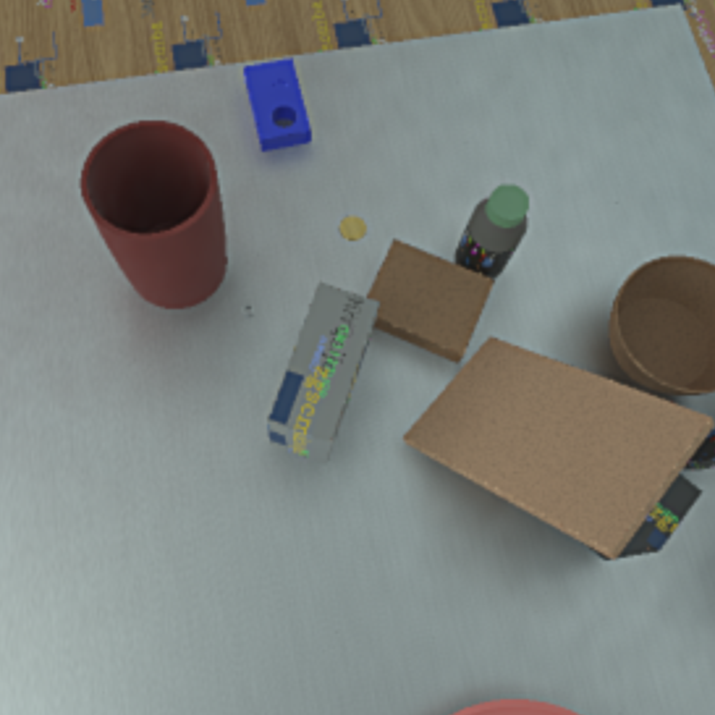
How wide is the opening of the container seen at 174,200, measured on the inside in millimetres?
about 86 mm
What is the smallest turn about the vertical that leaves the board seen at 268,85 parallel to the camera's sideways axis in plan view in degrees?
about 76 deg
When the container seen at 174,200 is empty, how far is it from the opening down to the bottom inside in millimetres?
about 138 mm
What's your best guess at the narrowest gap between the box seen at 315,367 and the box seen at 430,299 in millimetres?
about 10 mm
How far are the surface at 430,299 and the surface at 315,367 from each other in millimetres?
about 137 mm
